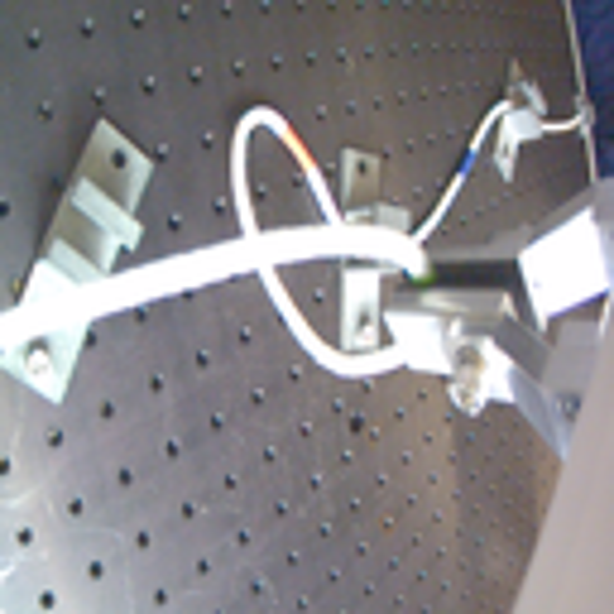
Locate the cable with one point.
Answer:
(194, 271)

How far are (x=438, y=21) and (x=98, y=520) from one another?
0.340m

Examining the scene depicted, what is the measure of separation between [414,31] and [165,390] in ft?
0.832

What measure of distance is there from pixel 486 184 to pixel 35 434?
0.351 m

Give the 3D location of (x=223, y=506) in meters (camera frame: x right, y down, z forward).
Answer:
(-0.040, 0.075, 0.243)

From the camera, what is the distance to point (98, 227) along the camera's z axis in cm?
20.1

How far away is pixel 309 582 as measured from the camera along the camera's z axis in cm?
27.7

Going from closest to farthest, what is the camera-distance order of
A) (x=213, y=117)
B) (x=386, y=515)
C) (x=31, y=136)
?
(x=31, y=136) < (x=213, y=117) < (x=386, y=515)

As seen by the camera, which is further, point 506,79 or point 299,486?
point 506,79

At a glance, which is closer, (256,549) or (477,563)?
(256,549)

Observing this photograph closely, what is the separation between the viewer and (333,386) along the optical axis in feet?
0.943

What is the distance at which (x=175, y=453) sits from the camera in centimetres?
22.9

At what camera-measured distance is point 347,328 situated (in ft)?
0.956

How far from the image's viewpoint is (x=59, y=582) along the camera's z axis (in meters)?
0.191

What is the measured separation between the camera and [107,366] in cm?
20.8

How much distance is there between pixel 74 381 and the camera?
198 millimetres

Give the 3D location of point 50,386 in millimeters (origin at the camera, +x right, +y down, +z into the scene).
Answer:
(-104, 25, 189)

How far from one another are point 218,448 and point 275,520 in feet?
0.159
